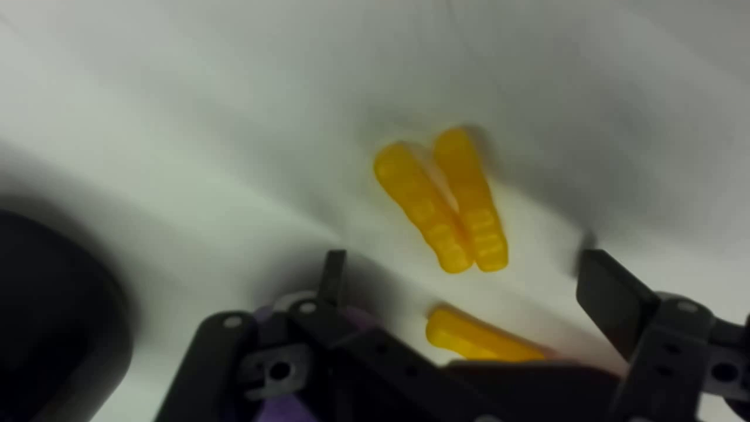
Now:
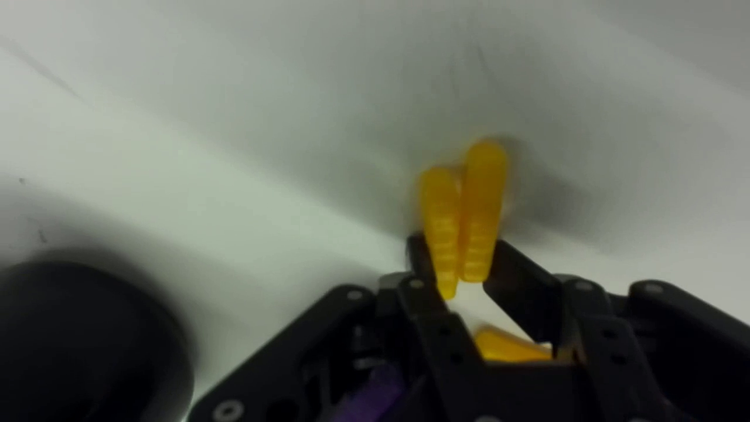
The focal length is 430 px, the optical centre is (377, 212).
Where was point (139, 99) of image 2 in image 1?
[76, 25]
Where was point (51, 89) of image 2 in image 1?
out of view
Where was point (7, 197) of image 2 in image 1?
out of view
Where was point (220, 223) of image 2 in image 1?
[166, 176]
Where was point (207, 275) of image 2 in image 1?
[151, 233]
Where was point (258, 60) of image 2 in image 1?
out of view
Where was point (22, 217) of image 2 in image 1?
out of view
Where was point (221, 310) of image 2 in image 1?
[166, 273]
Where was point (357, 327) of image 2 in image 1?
on the gripper
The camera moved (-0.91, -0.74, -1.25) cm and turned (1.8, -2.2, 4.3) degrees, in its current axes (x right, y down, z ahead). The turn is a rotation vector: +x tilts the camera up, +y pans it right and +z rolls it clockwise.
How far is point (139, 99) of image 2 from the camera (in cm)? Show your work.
Same point in image 1: (76, 25)
Lens distortion: small
Without the rotation = (76, 25) rotated by (-1.8, 2.2, -4.3) degrees = (91, 67)
Disparity in x = 91 - 139 = -48 px
Pixels from centre = 91 - 377 = -286 px
Depth = (focal length * move right - pixels from centre * move ahead) / disparity = (430 * (-0.91) - (-286) * (-1.25)) / (-48) = (-391.3 - 357.5) / (-48) = -748.8 / (-48) = 15.6 cm
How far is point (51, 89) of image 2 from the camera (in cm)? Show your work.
Same point in image 1: out of view, so can't triangulate
Depth by eye ~ 16.0 cm
